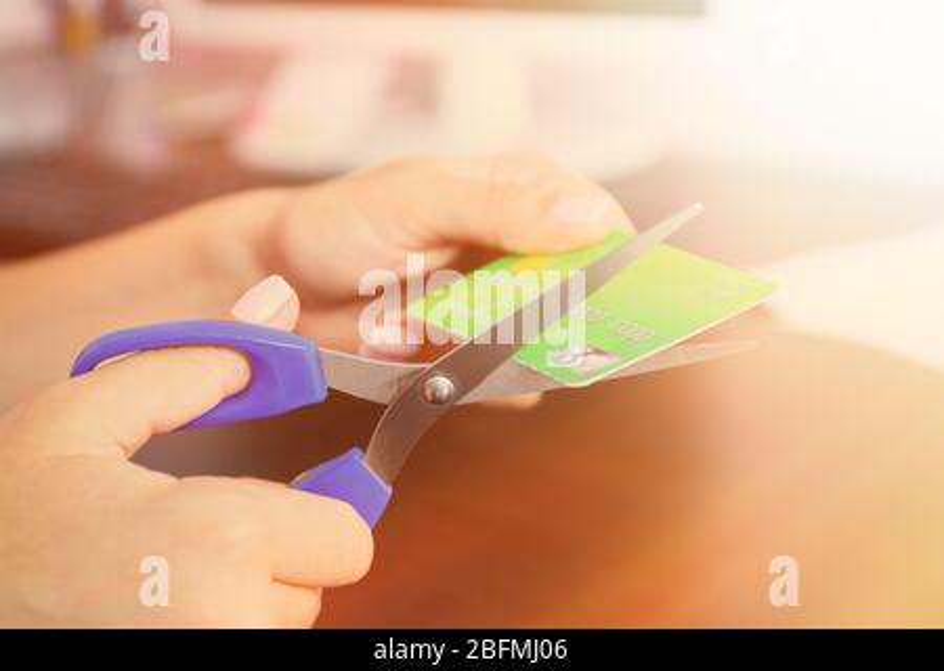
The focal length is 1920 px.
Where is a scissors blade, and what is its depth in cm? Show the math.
Location: (489, 357)
Opposite edges: (368, 453), (699, 206)
Apparent span = sqrt((699 - 368)^2 + (453 - 206)^2) = 413 px
Actual span ≈ 9.0 cm
Distance = focal length * actual span / apparent span = 1920 * 9.0 / 413 = 41.8 cm
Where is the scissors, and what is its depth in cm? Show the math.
Location: (387, 382)
Opposite edges: (72, 370), (745, 344)
Apparent span = sqrt((745 - 72)^2 + (370 - 344)^2) = 674 px
Actual span ≈ 14.5 cm
Distance = focal length * actual span / apparent span = 1920 * 14.5 / 674 = 41.3 cm
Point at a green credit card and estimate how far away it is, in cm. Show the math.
Location: (603, 317)
Opposite edges: (414, 317), (770, 292)
Apparent span = sqrt((770 - 414)^2 + (317 - 292)^2) = 357 px
Actual span ≈ 8.0 cm
Distance = focal length * actual span / apparent span = 1920 * 8.0 / 357 = 43.0 cm
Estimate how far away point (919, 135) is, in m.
0.519
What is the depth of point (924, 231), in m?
0.504
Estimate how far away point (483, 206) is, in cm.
47.1
